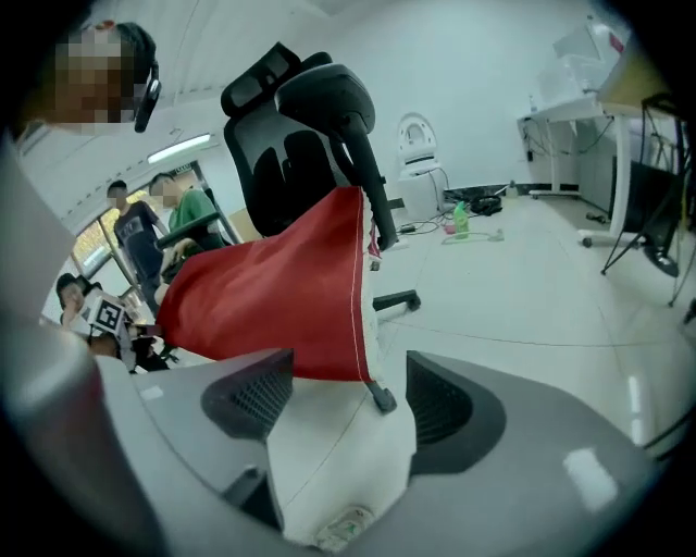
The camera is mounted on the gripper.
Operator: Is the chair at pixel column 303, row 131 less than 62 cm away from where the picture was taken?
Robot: Yes
